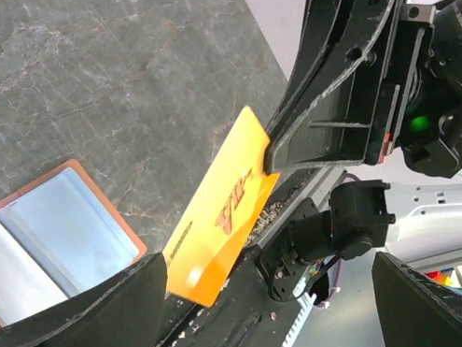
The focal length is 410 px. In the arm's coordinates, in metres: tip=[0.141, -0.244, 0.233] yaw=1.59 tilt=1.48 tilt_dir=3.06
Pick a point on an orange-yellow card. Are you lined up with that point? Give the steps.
Orange-yellow card: pixel (205, 244)
Spot straight below the gripper: (187, 292)
Error right in the image ≈ -0.002 m
Error up in the image ≈ 0.020 m
Image right, in the arm's axes = (cos(yaw), sin(yaw)) = (cos(1.59), sin(1.59)) = (-0.019, 1.000)
Image up, in the arm's axes = (-sin(yaw), cos(yaw)) = (-1.000, -0.019)
Move = error right × image right + error up × image up = -0.002 × (-0.019, 1.000) + 0.020 × (-1.000, -0.019) = (-0.020, -0.002) m
Goal = tip + move = (0.141, -0.244) + (-0.020, -0.002) = (0.121, -0.246) m
Length of the move = √((-0.020)² + (-0.002)²) = 0.02010 m
Lined up (within 0.02 m)? 0.02010 ≥ 0.02, so no
